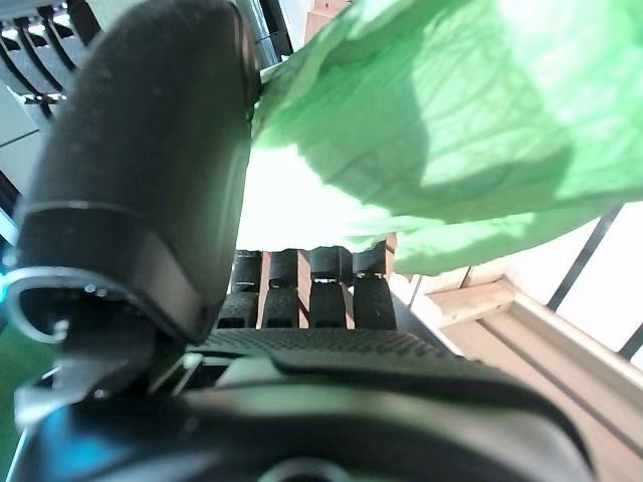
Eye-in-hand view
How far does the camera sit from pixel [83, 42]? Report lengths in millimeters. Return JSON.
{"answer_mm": 172}
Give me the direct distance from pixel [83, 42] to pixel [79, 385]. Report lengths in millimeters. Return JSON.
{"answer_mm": 206}
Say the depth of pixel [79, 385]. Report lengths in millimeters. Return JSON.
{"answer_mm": 44}
